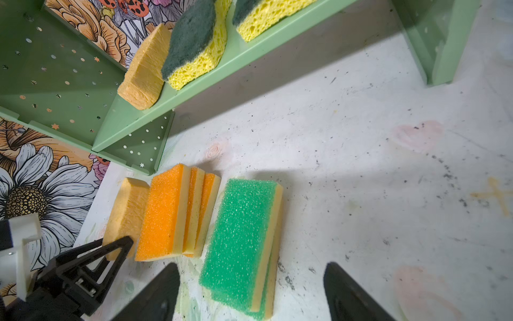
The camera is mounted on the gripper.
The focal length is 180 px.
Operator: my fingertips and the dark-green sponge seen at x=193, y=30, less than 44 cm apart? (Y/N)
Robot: Y
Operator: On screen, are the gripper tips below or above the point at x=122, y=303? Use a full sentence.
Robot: In the frame, the gripper tips are above the point at x=122, y=303.
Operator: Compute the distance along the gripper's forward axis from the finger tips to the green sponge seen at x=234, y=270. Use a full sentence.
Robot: Only counting the approach direction, the green sponge seen at x=234, y=270 is forward of the fingertip plane by 5.4 cm.
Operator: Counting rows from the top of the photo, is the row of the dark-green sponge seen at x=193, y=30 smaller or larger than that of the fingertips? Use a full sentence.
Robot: The row number is smaller for the dark-green sponge seen at x=193, y=30.
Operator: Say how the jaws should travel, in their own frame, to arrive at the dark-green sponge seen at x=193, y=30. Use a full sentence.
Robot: The fingertips will meet the dark-green sponge seen at x=193, y=30 after a gripper-frame move of 5.5 cm left, 12.2 cm up and 15.6 cm forward.
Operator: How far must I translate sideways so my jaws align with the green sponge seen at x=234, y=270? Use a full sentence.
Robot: The arm's lateral step to align the jaws with the green sponge seen at x=234, y=270 is 1.5 cm left.
